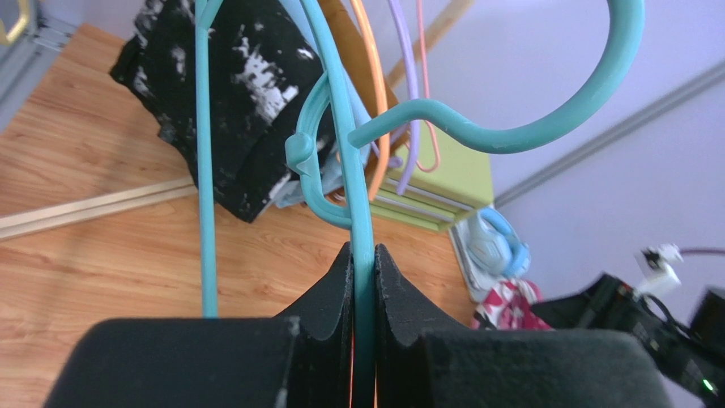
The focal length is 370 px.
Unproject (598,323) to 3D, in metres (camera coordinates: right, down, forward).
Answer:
(0.297, 0.148, 0.468)

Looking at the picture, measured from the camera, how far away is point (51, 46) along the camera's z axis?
2.074ft

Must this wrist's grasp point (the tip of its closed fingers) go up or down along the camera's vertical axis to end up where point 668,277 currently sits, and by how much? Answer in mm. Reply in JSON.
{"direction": "down", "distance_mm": 68}

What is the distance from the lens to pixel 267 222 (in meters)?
0.694

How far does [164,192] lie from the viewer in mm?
600

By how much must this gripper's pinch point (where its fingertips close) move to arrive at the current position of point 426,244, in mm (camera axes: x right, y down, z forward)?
(146, 72, 762)

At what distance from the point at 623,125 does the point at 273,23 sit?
0.920 meters

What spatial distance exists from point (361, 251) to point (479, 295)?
2.859 feet

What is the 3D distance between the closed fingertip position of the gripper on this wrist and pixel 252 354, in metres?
0.118

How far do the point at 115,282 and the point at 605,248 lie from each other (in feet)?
3.311

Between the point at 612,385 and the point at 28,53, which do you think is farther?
the point at 28,53

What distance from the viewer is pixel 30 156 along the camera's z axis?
52.6 centimetres

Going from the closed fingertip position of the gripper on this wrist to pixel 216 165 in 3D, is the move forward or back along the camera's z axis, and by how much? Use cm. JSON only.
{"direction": "forward", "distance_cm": 23.9}

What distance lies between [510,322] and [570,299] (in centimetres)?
28.9

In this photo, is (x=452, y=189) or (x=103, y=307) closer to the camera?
(x=103, y=307)

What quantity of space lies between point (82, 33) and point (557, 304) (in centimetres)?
91.1

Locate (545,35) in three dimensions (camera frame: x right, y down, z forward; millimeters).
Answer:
(348, -336, 711)

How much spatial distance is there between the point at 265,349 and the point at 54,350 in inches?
23.01

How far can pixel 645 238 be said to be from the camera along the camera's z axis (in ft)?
2.694

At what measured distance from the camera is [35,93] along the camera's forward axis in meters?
0.566

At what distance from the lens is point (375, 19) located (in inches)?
26.57

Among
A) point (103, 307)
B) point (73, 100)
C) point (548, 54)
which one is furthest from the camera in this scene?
point (548, 54)

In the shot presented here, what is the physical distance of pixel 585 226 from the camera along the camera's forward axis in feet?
3.107

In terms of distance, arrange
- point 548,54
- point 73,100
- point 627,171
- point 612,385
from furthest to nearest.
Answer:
point 627,171, point 548,54, point 73,100, point 612,385

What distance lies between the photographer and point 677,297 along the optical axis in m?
0.743

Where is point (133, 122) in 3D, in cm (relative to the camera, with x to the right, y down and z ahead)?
(-41.0, -14.9, 63.7)

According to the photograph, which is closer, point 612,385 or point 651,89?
point 612,385
